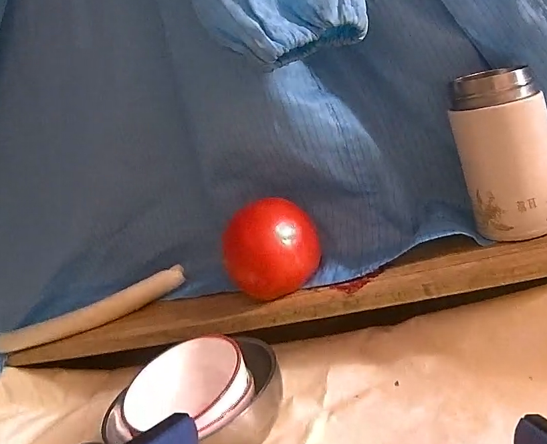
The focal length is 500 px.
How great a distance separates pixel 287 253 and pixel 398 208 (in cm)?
9.4

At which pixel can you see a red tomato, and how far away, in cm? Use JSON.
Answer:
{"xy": [271, 247], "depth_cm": 33.3}

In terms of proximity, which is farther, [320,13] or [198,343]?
[198,343]

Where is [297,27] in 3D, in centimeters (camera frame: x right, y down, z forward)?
(1.0, -10.7, 25.8)

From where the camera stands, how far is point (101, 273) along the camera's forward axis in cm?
47.3

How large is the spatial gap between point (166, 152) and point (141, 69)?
7.6 centimetres

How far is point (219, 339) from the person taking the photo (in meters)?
0.33

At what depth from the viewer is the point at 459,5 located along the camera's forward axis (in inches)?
11.73

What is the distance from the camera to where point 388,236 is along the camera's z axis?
1.206 feet

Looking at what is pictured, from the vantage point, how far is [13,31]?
407 millimetres

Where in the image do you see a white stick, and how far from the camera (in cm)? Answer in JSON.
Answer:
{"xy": [89, 316], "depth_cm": 43.7}

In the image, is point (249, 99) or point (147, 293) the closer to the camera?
point (249, 99)

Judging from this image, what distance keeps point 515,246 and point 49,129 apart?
0.41 meters

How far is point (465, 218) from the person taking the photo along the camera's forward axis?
33.5 centimetres

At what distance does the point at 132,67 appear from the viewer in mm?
403

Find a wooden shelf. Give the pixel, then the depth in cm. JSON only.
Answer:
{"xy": [417, 276], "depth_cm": 30.4}

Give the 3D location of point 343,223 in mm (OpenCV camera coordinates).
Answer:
(53, 1, 377)

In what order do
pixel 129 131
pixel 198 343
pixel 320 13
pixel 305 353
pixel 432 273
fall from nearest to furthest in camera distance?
1. pixel 320 13
2. pixel 432 273
3. pixel 198 343
4. pixel 305 353
5. pixel 129 131

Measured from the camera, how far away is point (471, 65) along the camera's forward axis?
0.32 metres

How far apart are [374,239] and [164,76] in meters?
0.21

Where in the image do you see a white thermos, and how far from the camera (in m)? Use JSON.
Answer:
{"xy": [507, 156], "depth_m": 0.280}
